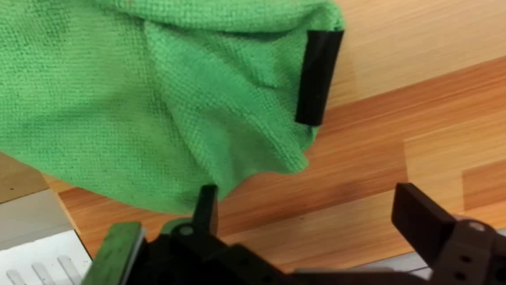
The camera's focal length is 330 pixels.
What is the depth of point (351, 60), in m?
0.171
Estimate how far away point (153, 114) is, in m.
0.163
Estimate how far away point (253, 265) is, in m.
0.089
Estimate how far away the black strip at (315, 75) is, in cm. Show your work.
True size ≈ 1.5 cm
Endpoints: (301, 72), (331, 79)
Size in pixels = √((331 - 301)² + (79 - 72)²) = 31 px
Depth = focal length × true size / size in pixels = 330 × 1.5 / 31 = 16.0 cm
